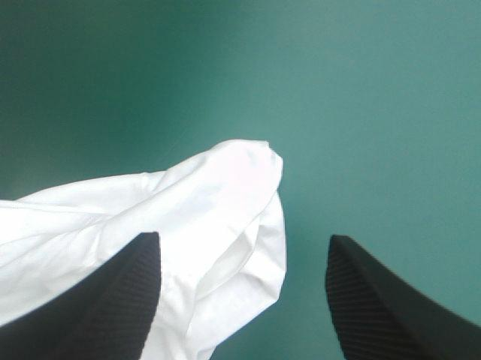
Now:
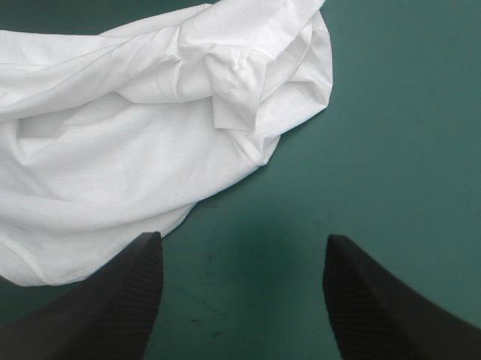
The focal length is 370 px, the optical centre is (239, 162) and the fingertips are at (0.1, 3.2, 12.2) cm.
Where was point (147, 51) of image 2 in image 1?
[62, 261]
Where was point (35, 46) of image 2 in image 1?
out of view
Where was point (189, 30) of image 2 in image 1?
[111, 238]
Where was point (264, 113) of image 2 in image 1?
[205, 309]
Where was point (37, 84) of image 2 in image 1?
out of view
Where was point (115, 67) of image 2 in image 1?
[28, 269]
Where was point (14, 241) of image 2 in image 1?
out of view
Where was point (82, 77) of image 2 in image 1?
out of view
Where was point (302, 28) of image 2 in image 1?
[246, 226]
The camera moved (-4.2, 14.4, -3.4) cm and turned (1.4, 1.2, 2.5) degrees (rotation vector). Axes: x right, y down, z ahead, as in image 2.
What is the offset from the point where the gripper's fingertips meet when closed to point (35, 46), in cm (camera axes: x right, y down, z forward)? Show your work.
In image 1: out of view, so can't triangulate
Estimated depth ≈ 29.0 cm
Right of the camera ≈ -15.8 cm
Down from the camera ≈ -9.0 cm
Offset = (right, down, depth) - fingertips = (-15.8, -9.0, 29.0) - (0.1, 3.2, 12.2) = (-15.9, -12.2, 16.8) cm
Would the fingertips close on that exact spot? no
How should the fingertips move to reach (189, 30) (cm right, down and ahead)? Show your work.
In image 1: (111, 238)
Lens distortion: small
With the camera's turn undone = (111, 238) rotated by (-1.4, -1.2, -2.5) degrees = (105, 254)
Parallax in y = 254 - 30 = 224 px
Pixels from centre = 254 - 162 = 92 px
Depth = (focal length × move down - pixels from centre × move ahead) / parallax = (370 × 14.4 - 92 × (-3.4)) / 224 = (5328 - (-312.8)) / 224 = 5640.8 / 224 = 25.2 cm
Right of the camera = (x - centre x) × depth / focal length = (189 - 239) × 25.2 / 370 = -3.4 cm
Down from the camera = (y - centre y) × depth / focal length = (30 - 162) × 25.2 / 370 = -9.0 cm
Offset = (right, down, depth) - fingertips = (-3.4, -9.0, 25.2) - (0.1, 3.2, 12.2) = (-3.5, -12.2, 13.0) cm
Would the fingertips close on that exact spot? no
